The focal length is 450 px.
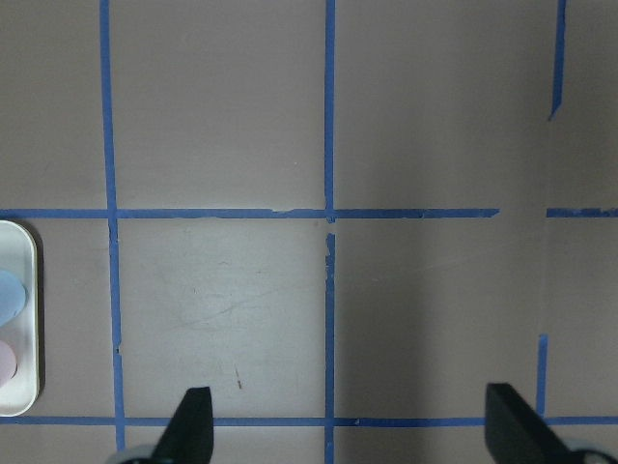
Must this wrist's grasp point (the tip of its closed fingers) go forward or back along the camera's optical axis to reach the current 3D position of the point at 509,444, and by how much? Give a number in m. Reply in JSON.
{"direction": "back", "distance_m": 0.032}

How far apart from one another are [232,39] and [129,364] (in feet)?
1.24

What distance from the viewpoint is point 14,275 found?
495 mm

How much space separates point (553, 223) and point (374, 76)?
0.25m

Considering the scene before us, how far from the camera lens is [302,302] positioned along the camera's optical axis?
1.643 ft

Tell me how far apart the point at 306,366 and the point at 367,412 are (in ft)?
0.29

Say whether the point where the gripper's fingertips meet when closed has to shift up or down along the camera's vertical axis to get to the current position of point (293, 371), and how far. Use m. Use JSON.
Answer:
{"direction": "down", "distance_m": 0.099}

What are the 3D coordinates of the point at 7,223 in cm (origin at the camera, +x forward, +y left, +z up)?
(48.4, 33.0, 1.1)

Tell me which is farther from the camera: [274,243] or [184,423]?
[274,243]

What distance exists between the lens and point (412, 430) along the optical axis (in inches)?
20.23

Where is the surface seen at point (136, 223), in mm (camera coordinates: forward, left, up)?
(494, 193, 11)

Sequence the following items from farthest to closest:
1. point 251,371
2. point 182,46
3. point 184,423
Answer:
1. point 251,371
2. point 182,46
3. point 184,423

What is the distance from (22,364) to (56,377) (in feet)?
0.13

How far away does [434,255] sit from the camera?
0.49 m

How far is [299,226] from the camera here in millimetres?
493

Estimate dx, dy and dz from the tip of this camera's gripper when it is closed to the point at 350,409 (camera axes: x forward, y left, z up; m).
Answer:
(0.351, -0.031, -0.143)

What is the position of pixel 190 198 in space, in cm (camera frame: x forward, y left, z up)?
(49.1, 13.3, 3.9)

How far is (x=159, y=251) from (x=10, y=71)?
0.25 metres

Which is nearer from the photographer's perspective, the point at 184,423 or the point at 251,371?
the point at 184,423

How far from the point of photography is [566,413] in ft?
1.68

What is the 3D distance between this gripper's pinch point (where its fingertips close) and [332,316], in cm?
34.4

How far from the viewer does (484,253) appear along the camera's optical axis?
0.49 meters

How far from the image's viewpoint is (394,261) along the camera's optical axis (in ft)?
1.63

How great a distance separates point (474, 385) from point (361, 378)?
129 mm

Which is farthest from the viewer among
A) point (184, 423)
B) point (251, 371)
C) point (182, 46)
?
point (251, 371)

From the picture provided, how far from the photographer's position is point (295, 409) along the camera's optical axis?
512 millimetres
